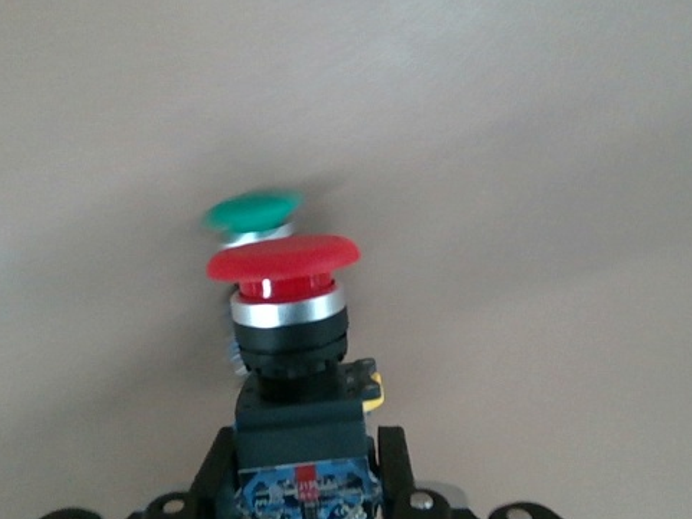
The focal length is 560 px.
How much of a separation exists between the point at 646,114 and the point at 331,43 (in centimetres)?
14.9

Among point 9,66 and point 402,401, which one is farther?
point 402,401

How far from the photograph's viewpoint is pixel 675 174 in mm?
263

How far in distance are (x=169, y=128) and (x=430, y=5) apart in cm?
12.7

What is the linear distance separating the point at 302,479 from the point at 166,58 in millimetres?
186

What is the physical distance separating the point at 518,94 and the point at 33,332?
0.255 meters

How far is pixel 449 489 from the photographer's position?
11.80 inches

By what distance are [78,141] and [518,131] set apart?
0.654ft

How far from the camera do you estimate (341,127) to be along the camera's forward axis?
251mm

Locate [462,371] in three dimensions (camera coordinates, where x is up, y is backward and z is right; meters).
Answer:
(-0.057, -0.284, 0.059)

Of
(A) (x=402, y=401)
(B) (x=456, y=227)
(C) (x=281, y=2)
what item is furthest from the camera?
(A) (x=402, y=401)

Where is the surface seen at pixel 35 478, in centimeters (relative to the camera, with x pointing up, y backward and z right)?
(-11.3, -28.8, -16.1)

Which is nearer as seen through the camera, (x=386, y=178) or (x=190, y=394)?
(x=386, y=178)

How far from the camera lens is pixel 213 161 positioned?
0.252m

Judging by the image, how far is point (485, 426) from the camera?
0.292m

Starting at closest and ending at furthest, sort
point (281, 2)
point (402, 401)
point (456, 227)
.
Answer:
1. point (281, 2)
2. point (456, 227)
3. point (402, 401)

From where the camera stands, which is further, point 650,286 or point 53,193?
point 650,286

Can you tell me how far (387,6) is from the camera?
0.239 meters

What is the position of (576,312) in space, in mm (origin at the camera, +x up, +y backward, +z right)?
(-27, -279, 115)

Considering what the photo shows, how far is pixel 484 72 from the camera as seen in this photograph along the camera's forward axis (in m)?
0.247

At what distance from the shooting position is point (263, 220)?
0.235 m

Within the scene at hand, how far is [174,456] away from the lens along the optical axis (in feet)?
0.945

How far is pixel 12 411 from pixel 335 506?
212 mm
